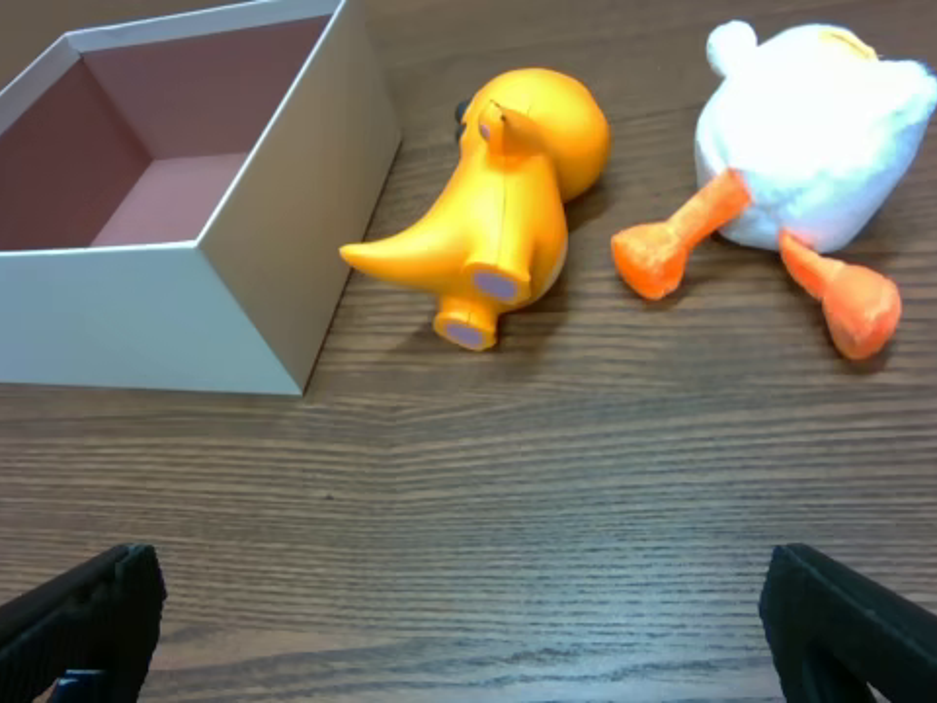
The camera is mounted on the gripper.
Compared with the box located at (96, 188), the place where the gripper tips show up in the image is lower.
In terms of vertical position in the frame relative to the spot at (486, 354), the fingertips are further down.
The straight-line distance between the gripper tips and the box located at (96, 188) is 39.4 cm.
